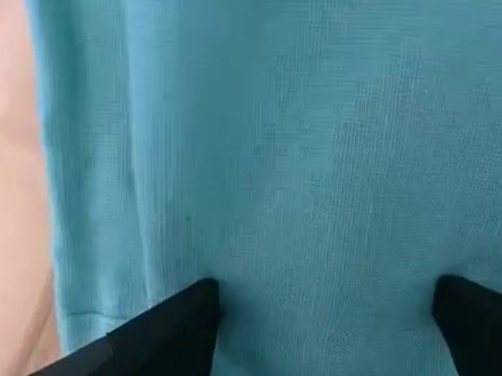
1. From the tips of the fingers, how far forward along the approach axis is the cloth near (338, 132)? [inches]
0.5
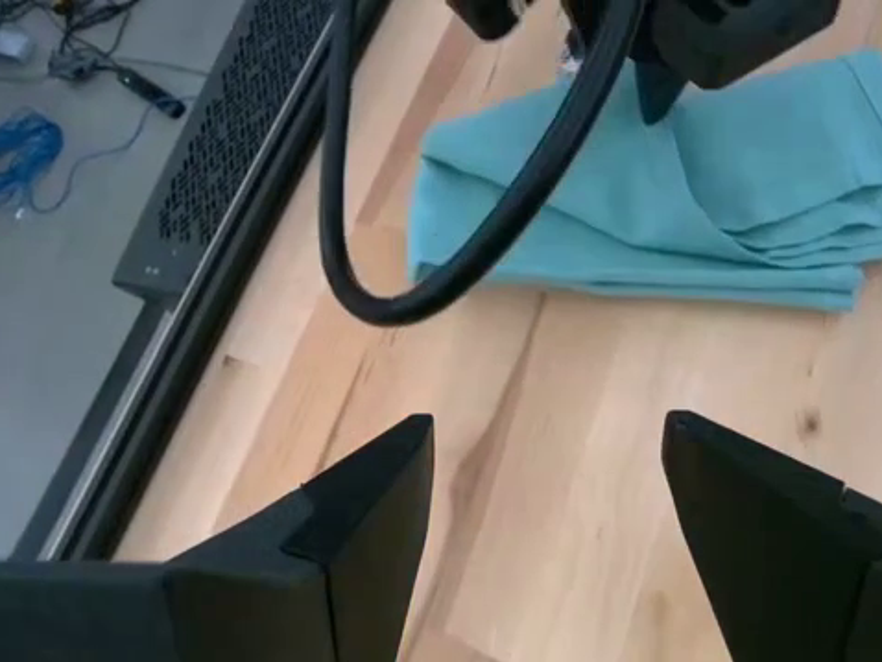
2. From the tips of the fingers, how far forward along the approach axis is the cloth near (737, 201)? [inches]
8.5
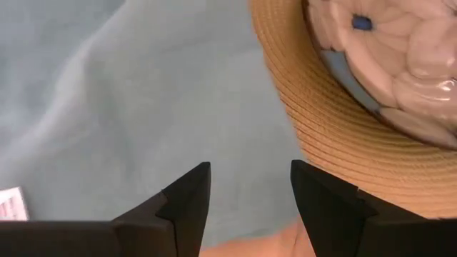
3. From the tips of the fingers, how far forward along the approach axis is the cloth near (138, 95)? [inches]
3.1
